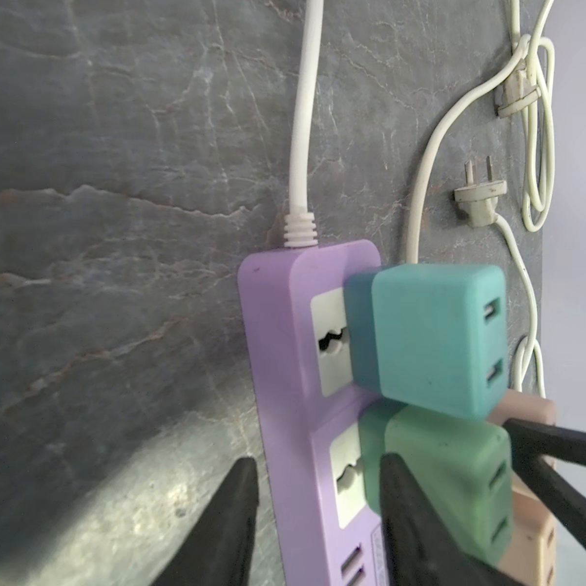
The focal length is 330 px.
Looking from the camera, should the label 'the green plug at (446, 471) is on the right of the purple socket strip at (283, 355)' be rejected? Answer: no
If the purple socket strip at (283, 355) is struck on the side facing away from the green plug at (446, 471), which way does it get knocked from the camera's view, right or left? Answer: right
